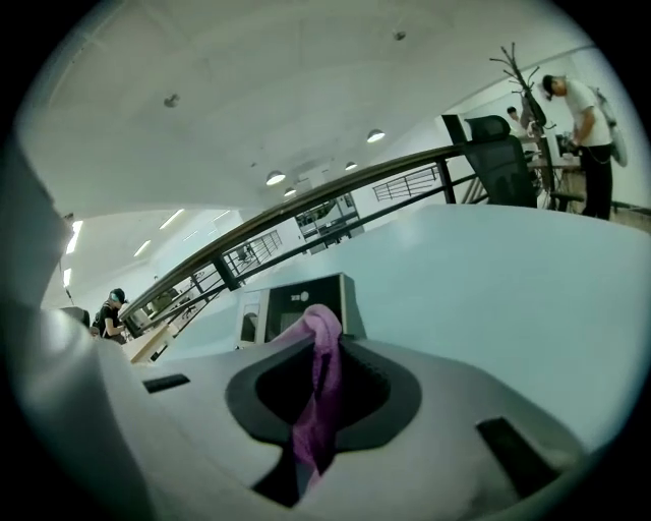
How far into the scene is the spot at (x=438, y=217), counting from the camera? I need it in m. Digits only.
0.45
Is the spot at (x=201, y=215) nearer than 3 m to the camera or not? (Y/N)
N
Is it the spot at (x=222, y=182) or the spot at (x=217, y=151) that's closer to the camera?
spot at (x=217, y=151)
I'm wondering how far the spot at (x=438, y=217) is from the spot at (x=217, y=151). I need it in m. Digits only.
4.06
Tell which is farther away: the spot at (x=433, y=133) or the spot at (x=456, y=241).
spot at (x=433, y=133)
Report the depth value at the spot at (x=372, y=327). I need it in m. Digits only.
0.19
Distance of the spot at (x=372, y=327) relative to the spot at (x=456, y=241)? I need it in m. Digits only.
0.27
